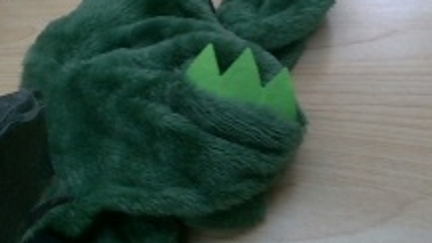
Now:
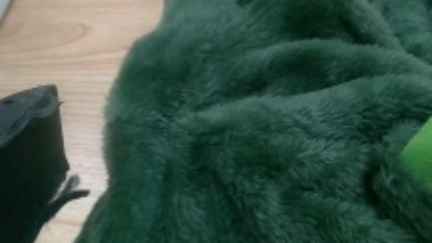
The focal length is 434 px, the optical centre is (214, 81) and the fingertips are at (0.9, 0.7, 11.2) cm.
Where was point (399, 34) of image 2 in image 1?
[231, 22]
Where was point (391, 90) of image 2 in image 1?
[190, 39]
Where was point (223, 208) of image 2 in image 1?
[81, 108]
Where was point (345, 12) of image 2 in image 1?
out of view
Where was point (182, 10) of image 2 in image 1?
[84, 2]
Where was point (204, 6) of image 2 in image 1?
out of view
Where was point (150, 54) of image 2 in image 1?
[56, 26]
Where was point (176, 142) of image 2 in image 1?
[62, 76]
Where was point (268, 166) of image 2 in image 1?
[111, 83]
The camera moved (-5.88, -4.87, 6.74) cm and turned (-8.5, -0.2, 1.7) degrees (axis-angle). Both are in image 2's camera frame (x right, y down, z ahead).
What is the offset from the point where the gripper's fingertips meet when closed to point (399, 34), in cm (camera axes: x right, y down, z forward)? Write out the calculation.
In image 1: (231, 22)
Lens distortion: small
Corrected for the turn = (231, 22) rotated by (8.5, 0.2, -1.7) degrees = (230, -46)
Parallax in x = 230 - 399 = -169 px
Pixels from centre = 230 - 214 = 16 px
Depth = (focal length * move right - pixels from centre * move ahead) / parallax = (434 * (-5.88) - 16 * 6.74) / (-169) = (-2551.92 - 107.84) / (-169) = -2659.76 / (-169) = 15.7 cm
Right of the camera = (x - centre x) * depth / focal length = (399 - 214) * 15.7 / 434 = 6.7 cm
Down from the camera = (y - centre y) * depth / focal length = (34 - 81) * 15.7 / 434 = -1.7 cm
Offset = (right, down, depth) - fingertips = (6.7, -1.7, 15.7) - (0.9, 0.7, 11.2) = (5.8, -2.4, 4.5) cm
Is that point where the fingertips would close? no
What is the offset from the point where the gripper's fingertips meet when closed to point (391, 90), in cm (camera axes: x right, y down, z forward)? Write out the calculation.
In image 1: (190, 39)
Lens distortion: small
Corrected for the turn = (190, 39) rotated by (8.5, 0.2, -1.7) degrees = (189, -27)
Parallax in x = 189 - 391 = -202 px
Pixels from centre = 189 - 214 = -25 px
Depth = (focal length * move right - pixels from centre * move ahead) / parallax = (434 * (-5.88) - (-25) * 6.74) / (-202) = (-2551.92 - (-168.5)) / (-202) = -2383.42 / (-202) = 11.8 cm
Right of the camera = (x - centre x) * depth / focal length = (391 - 214) * 11.8 / 434 = 4.8 cm
Down from the camera = (y - centre y) * depth / focal length = (90 - 81) * 11.8 / 434 = 0.2 cm
Offset = (right, down, depth) - fingertips = (4.8, 0.2, 11.8) - (0.9, 0.7, 11.2) = (3.9, -0.5, 0.6) cm
Is that point where the fingertips would close? maybe
